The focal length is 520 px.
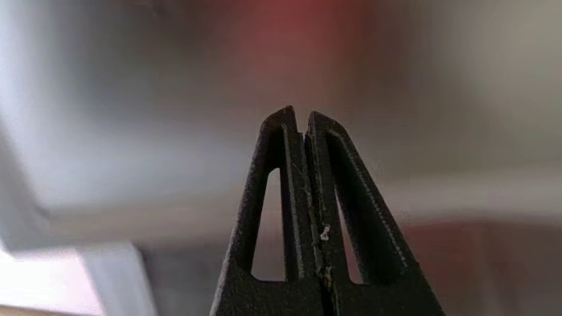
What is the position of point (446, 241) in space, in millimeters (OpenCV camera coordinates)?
(153, 78, 498)

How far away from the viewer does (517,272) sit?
52.0cm

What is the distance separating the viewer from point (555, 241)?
483mm

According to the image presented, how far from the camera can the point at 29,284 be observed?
3.476 feet

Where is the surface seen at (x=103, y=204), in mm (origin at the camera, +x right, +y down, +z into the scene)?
(-114, 29, 328)

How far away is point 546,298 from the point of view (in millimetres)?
544

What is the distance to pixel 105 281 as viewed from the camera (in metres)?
0.612

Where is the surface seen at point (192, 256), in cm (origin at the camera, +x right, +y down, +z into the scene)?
(-9.7, 10.6, 56.5)

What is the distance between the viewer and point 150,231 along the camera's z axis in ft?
1.110

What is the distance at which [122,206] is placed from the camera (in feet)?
1.084

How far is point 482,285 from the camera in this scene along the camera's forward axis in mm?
538

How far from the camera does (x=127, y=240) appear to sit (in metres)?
0.342
